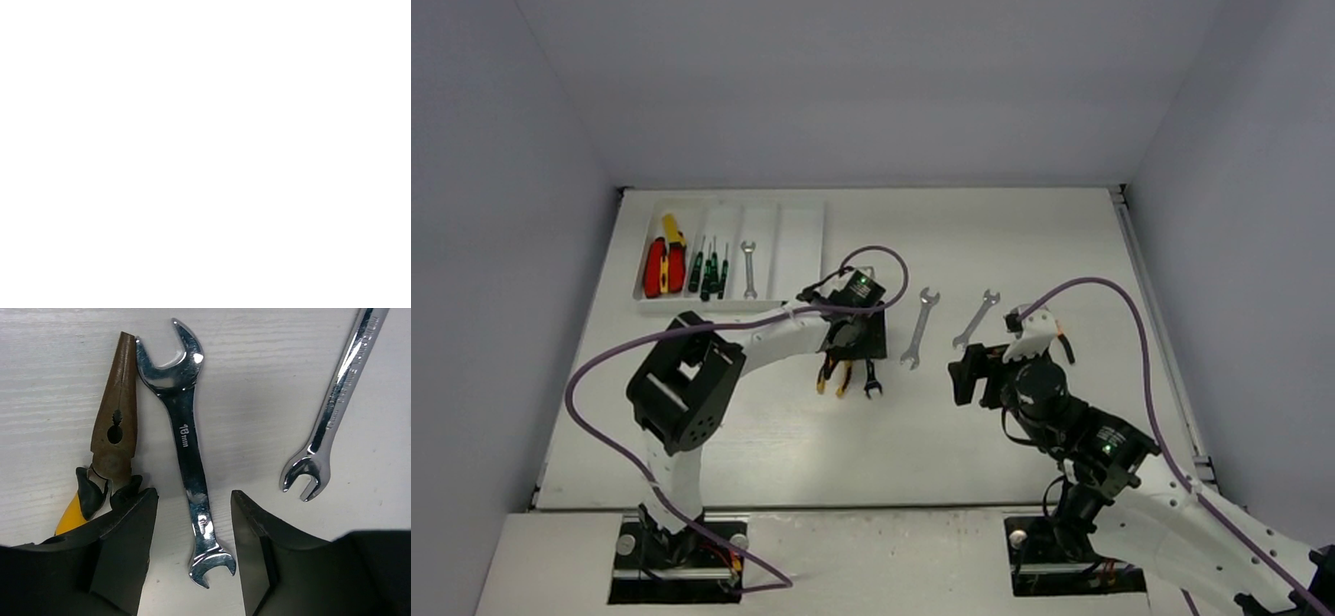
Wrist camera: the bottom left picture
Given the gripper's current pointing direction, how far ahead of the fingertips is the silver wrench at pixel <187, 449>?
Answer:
About 0.5 inches.
